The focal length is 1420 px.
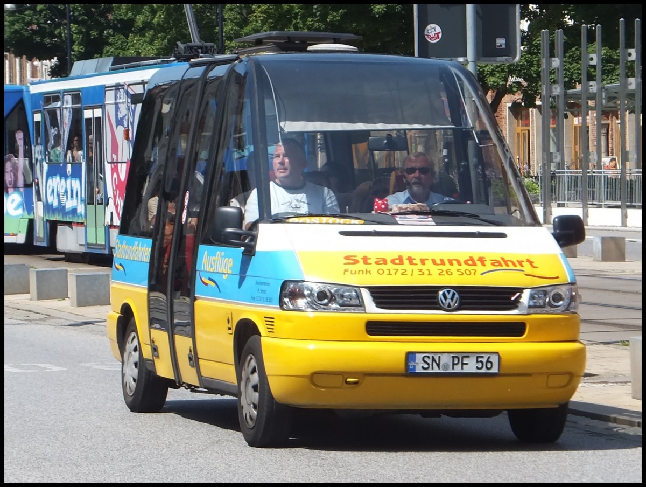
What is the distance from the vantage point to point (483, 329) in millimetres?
7637

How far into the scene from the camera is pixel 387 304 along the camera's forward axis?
24.7 feet

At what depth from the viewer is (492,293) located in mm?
7668

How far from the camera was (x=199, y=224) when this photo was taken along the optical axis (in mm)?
8883

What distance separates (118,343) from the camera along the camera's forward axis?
10.6 meters

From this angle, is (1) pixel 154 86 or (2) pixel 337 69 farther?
(1) pixel 154 86

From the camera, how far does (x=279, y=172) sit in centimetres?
830

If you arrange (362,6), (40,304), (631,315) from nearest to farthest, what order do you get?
(631,315), (40,304), (362,6)

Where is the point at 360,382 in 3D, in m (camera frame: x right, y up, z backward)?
(0.20, -0.74, -7.52)

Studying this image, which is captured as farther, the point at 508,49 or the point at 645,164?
the point at 645,164

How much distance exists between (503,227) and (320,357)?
146 cm

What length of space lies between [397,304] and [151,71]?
665 inches

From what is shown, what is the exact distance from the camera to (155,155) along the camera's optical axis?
1005 cm

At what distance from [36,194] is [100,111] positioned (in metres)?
4.83

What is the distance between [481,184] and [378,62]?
1.03m

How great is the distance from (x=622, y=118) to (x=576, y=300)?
81.4 ft

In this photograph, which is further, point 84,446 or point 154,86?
point 154,86

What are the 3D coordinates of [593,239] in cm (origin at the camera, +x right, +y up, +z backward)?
(518, 8, -2722)

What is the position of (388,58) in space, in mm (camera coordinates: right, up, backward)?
(417, 1168, -8977)

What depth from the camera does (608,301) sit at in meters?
18.9

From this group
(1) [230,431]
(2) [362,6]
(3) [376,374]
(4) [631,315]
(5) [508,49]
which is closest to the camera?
(3) [376,374]

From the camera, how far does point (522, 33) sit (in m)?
48.9

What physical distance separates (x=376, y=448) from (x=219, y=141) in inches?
84.8
